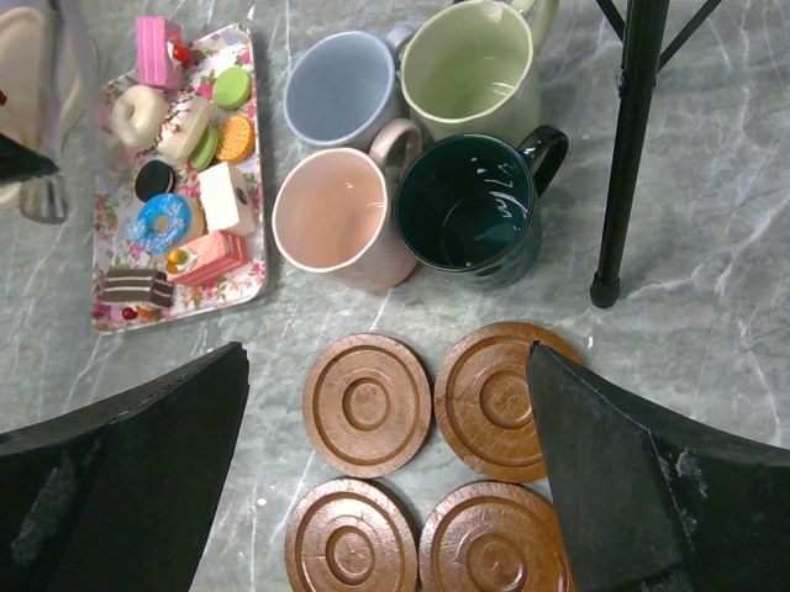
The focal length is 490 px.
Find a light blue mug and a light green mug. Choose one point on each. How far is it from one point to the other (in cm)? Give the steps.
Light blue mug: at (343, 95), depth ≈ 37.2 cm
Light green mug: at (470, 80), depth ≈ 37.6 cm
Gap in the image plane ≈ 9.9 cm
Depth gap = 37.6 - 37.2 = 0.4 cm
Distance = sqrt(gap in the image plane^2 + depth gap^2) = sqrt(9.9^2 + 0.4^2) = 9.9 cm
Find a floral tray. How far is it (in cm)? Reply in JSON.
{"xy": [226, 48], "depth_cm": 51.0}
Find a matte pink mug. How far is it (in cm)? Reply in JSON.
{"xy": [333, 227], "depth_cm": 39.5}
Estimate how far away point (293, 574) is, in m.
0.367
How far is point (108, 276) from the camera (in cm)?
47.4
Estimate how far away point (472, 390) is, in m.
0.347
